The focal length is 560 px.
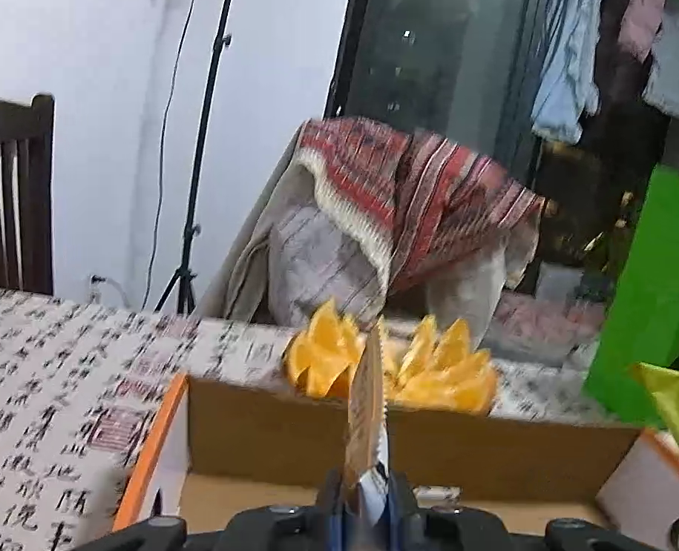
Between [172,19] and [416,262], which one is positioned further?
[172,19]

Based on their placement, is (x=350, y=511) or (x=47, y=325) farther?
(x=47, y=325)

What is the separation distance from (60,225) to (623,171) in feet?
9.538

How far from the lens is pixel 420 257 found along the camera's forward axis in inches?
42.37

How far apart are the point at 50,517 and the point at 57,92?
106.2 cm

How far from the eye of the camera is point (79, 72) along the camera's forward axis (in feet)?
3.768

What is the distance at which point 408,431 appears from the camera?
0.336 metres

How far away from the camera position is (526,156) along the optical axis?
8.372 ft

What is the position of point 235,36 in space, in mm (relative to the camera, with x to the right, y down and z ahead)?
(-322, -742, 1583)

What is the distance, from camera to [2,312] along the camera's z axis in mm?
513

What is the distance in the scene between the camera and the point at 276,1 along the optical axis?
63.72 inches

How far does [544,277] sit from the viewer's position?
337.7 centimetres

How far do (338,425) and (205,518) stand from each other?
0.326ft

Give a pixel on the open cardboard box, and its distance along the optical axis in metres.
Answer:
(409, 447), 0.339 metres

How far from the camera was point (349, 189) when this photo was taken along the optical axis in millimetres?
1105

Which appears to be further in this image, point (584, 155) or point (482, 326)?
point (584, 155)

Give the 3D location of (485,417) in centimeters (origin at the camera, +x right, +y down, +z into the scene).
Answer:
(9.3, 9.0, 33.7)

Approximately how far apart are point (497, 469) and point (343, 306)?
68.7 centimetres
